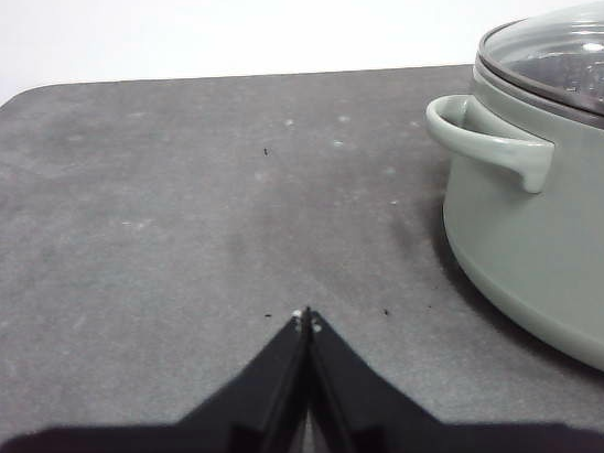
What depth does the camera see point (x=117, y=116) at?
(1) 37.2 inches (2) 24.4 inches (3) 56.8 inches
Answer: 2
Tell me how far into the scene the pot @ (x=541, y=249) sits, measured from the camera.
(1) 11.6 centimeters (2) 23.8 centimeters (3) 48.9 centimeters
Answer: 2
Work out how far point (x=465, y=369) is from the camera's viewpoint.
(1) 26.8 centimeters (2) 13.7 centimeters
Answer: 1
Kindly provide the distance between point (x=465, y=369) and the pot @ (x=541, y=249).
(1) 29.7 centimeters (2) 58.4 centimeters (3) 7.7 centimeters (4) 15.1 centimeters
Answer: 3
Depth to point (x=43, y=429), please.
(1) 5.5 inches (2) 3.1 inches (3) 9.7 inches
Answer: 3
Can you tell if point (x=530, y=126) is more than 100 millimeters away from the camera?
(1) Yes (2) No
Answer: 1
